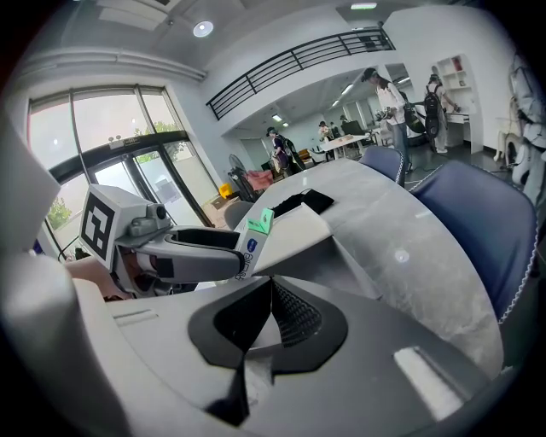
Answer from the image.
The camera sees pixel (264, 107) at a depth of 2.99 metres.
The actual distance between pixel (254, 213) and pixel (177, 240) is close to 0.51 metres.
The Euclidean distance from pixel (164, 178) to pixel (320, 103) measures 5.41 metres.
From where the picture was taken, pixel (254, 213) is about 0.65 metres away.
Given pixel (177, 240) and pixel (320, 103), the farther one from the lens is pixel (320, 103).
